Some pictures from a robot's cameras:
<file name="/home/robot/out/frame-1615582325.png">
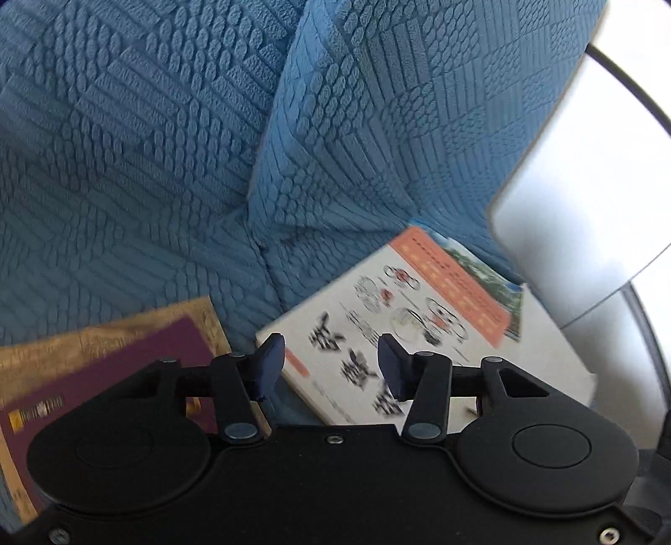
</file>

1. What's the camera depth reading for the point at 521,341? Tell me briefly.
The point at 521,341 sits about 26.5 cm away.
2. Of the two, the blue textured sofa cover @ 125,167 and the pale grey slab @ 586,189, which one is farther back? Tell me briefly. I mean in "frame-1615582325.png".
I'd go with the pale grey slab.
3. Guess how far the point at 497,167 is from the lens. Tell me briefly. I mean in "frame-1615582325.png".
The depth is 33.6 cm.
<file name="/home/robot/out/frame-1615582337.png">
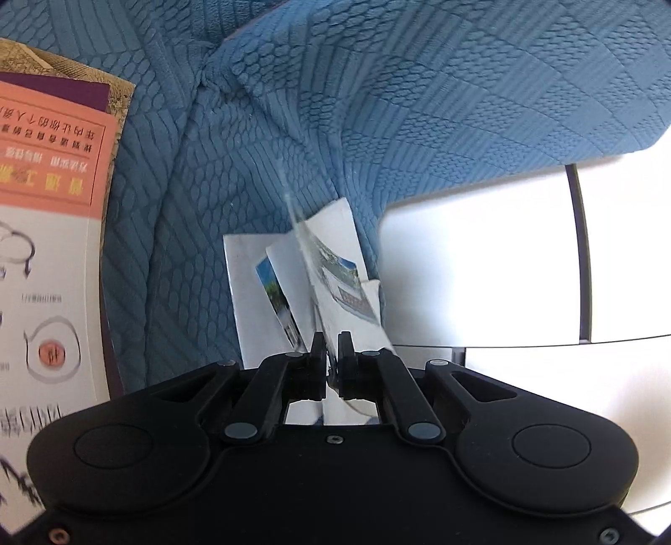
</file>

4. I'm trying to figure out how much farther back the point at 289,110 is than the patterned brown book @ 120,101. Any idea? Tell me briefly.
Close to 11.6 cm.
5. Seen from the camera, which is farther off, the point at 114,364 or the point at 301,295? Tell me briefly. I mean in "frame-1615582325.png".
The point at 301,295 lies farther out.
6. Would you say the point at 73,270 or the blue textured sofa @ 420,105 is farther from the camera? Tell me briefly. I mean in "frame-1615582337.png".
I think the blue textured sofa @ 420,105.
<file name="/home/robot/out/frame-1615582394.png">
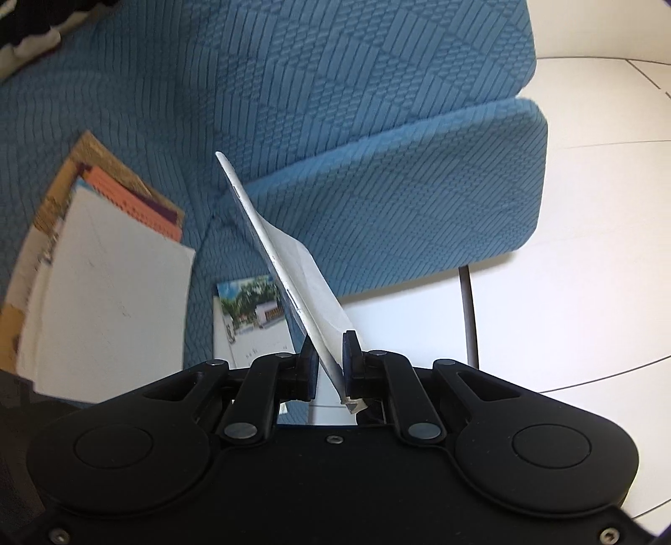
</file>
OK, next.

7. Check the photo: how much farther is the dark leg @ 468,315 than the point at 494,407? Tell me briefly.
Approximately 59.9 cm.
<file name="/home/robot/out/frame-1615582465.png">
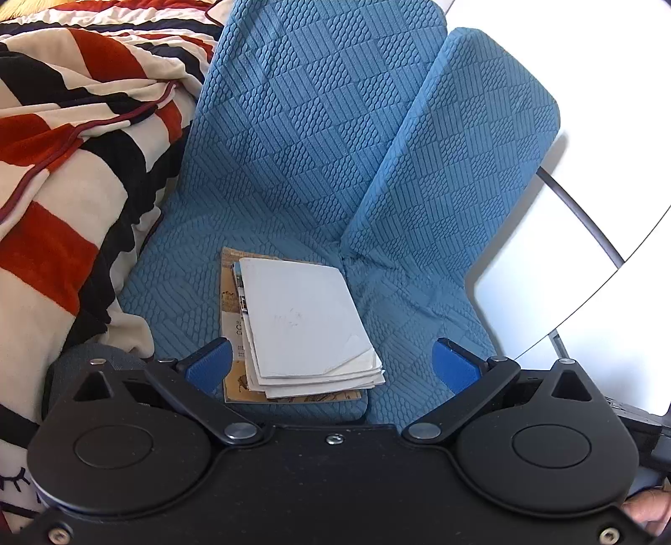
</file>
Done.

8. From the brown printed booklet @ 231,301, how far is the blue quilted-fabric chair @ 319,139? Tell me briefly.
Roughly 31.4 cm.
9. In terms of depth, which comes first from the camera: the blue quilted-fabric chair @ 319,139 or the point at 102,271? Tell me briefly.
I'd say the point at 102,271.
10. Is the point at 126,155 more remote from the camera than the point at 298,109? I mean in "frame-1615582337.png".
Nope.
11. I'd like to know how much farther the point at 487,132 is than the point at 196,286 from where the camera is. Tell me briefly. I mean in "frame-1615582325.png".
Estimated 9.4 cm.
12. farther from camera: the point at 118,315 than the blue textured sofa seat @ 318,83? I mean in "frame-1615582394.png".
Nope.
